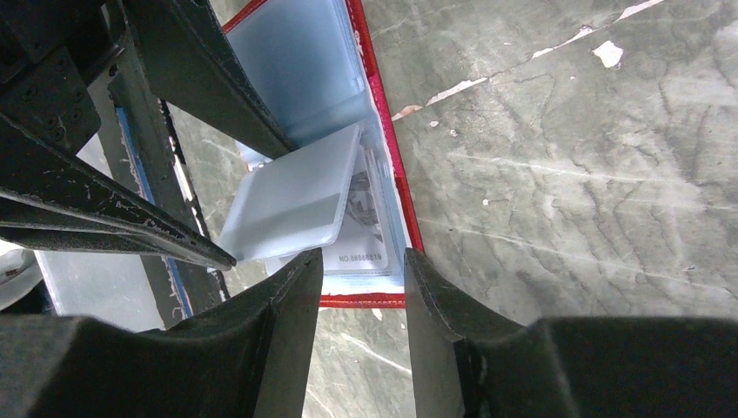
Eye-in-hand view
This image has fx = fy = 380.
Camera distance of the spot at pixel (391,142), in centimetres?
15.9 centimetres

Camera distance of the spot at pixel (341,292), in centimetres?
19.7 centimetres

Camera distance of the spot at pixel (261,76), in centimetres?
19.3 centimetres

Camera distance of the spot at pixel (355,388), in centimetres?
21.2 centimetres

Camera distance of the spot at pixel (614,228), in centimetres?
11.9 centimetres

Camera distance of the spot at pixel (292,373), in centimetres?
9.7 centimetres

